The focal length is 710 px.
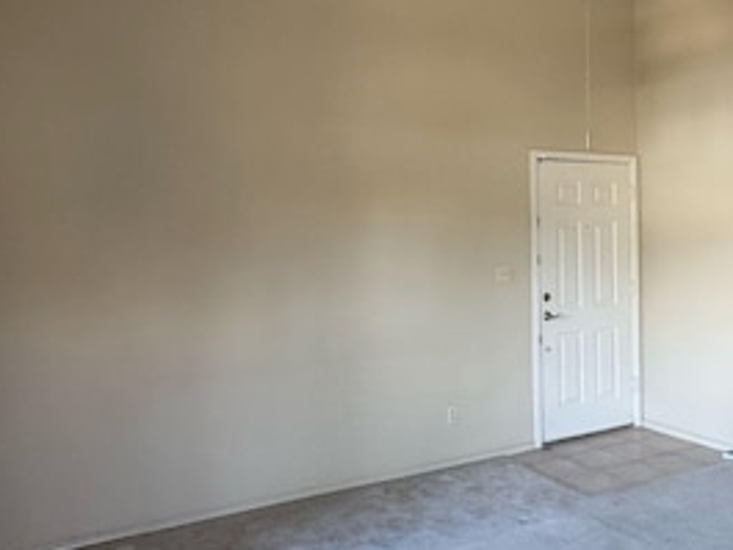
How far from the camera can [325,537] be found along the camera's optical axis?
3.76 metres

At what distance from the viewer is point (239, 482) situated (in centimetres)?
414

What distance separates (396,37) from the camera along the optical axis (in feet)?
14.5

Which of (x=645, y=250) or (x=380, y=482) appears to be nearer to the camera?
(x=380, y=482)

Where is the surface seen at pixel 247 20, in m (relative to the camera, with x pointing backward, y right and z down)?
(-3.99, -0.65, -1.46)

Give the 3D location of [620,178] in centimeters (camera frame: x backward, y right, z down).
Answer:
(-530, 200, -77)

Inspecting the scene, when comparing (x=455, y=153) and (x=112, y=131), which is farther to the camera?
(x=455, y=153)

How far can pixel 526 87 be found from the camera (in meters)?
4.88

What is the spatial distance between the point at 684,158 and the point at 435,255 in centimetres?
205

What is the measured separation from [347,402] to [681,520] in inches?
78.3

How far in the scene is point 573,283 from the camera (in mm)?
5121

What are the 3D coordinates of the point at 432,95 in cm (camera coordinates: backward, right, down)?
(-455, 46, -120)

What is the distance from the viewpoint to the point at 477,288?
188 inches

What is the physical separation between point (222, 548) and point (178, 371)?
3.05ft

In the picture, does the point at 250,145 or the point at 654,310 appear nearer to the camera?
the point at 250,145

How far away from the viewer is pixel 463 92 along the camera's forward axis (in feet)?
15.3

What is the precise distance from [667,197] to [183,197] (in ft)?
11.4

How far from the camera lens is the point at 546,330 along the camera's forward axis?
5.01 metres

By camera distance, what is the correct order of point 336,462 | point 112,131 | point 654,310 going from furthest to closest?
point 654,310 → point 336,462 → point 112,131

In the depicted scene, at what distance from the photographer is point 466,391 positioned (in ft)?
15.7

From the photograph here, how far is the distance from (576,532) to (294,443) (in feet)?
5.43

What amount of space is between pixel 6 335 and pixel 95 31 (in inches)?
61.8

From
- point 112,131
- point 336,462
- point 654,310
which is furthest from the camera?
point 654,310
